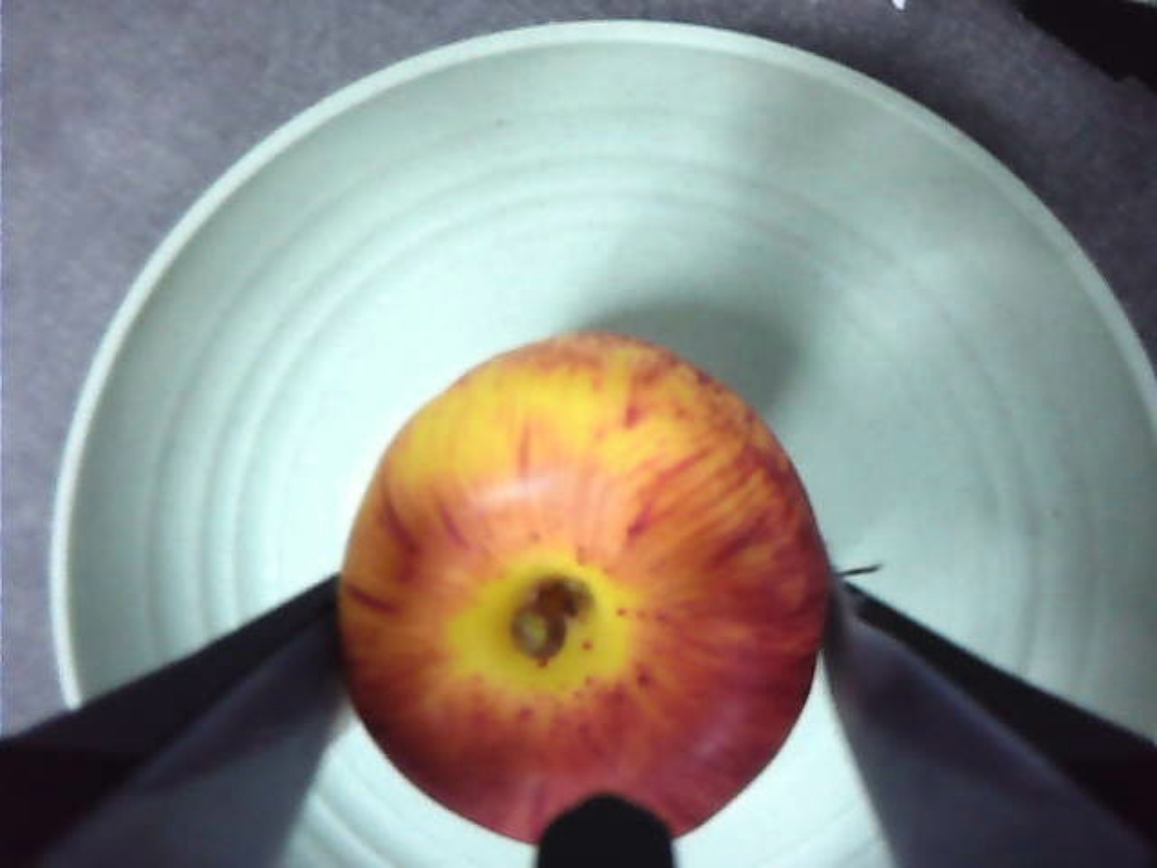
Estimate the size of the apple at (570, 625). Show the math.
Real span ≈ 6.4 cm
Opposite edges: (473, 820), (698, 370)
Span in the image = √((698 − 473)² + (820 − 370)²) = 503 px
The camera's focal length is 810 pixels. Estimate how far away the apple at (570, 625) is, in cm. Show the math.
Depth = focal length × real span ÷ span in the image = 810 × 6.4 ÷ 503 = 10.3 cm
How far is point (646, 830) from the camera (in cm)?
7.2
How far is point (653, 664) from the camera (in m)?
0.10
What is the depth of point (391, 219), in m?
0.15
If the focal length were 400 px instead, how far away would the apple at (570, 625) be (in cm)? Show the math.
Depth = focal length × real span ÷ span in the image = 400 × 6.4 ÷ 503 = 5.1 cm
